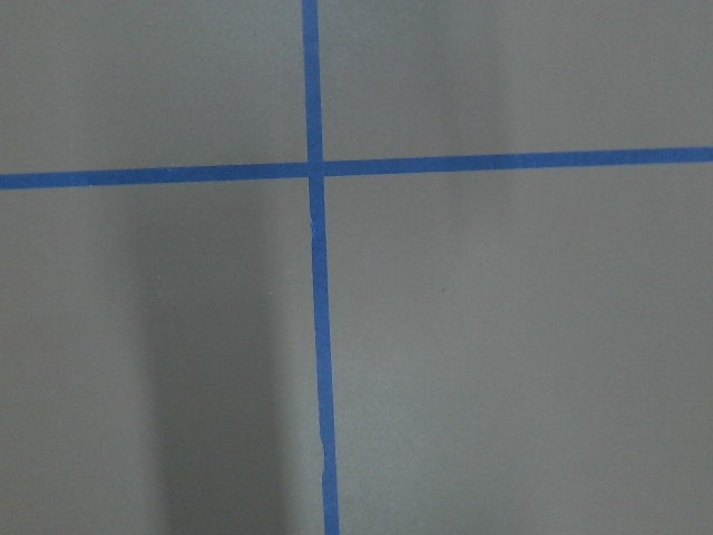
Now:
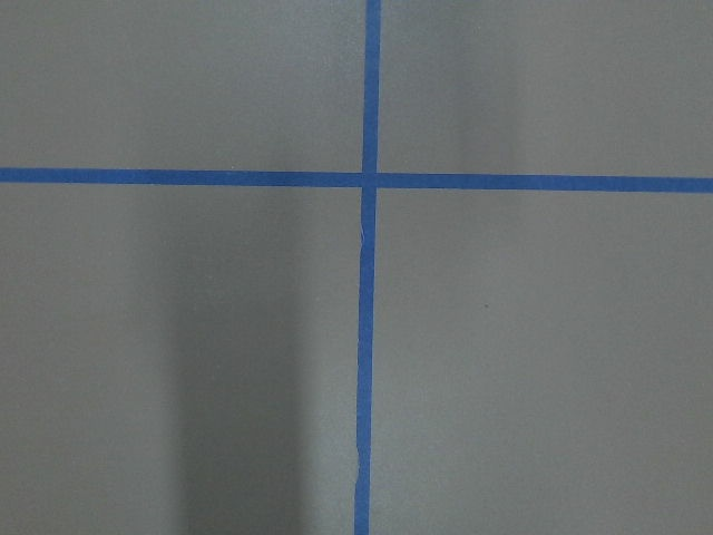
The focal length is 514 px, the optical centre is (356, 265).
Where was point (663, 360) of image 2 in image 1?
[622, 333]
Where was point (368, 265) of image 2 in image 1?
[320, 256]
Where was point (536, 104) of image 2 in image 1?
[481, 80]
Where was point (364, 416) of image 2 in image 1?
[326, 407]
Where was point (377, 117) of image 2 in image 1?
[319, 104]
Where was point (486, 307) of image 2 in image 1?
[442, 290]
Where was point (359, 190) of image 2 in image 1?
[305, 179]
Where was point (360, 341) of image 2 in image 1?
[317, 333]
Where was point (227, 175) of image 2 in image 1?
[170, 172]
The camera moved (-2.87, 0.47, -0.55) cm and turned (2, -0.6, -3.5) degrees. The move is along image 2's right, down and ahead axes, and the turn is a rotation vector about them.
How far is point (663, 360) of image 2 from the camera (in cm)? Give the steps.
In image 1: (622, 333)
Lens distortion: small
Without the rotation = (622, 333) rotated by (-2, 0.6, 3.5) degrees = (625, 368)
Parallax in x = 625 - 663 = -38 px
Pixels from centre = 625 - 356 = 269 px
Depth = (focal length * move right - pixels from centre * move ahead) / parallax = (514 * (-2.87) - 269 * (-0.55)) / (-38) = (-1475.18 - (-147.95)) / (-38) = -1327.23 / (-38) = 34.9 cm
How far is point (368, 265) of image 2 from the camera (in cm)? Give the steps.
In image 1: (320, 256)
Lens distortion: small
Without the rotation = (320, 256) rotated by (-2, 0.6, 3.5) degrees = (325, 272)
Parallax in x = 325 - 368 = -43 px
Pixels from centre = 325 - 356 = -31 px
Depth = (focal length * move right - pixels from centre * move ahead) / parallax = (514 * (-2.87) - (-31) * (-0.55)) / (-43) = (-1475.18 - 17.05) / (-43) = -1492.23 / (-43) = 34.7 cm
